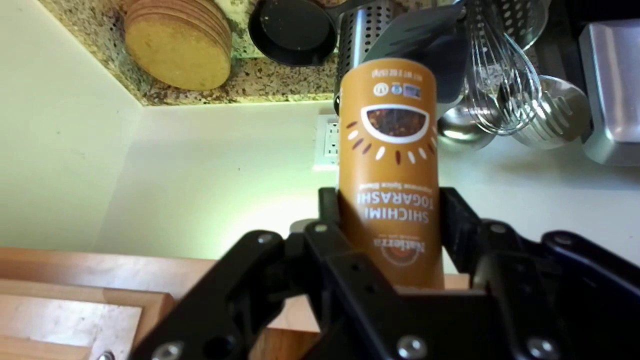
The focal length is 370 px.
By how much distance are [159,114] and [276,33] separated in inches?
11.83

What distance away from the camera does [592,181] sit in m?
0.55

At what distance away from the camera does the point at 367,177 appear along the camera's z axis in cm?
15.1

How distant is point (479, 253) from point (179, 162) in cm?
67.6

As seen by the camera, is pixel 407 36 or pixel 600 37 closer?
pixel 407 36

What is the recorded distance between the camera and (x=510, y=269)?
96 millimetres

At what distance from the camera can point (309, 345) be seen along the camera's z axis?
272 mm

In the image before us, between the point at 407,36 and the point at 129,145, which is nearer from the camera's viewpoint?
the point at 407,36

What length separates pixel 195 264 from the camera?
26.9 centimetres

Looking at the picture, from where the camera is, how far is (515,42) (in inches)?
17.58

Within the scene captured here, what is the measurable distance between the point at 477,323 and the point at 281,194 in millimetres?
561

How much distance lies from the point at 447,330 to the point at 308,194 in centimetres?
54.5

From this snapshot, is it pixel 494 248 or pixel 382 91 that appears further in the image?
pixel 382 91

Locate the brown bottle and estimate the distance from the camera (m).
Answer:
(392, 134), 0.154 m

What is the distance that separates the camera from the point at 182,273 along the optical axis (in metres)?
0.27

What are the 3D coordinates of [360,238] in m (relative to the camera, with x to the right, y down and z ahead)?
(0.015, 0.023, 0.144)

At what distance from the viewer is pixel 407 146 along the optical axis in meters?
0.15

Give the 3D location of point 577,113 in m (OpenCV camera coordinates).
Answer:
(0.291, -0.077, 0.418)
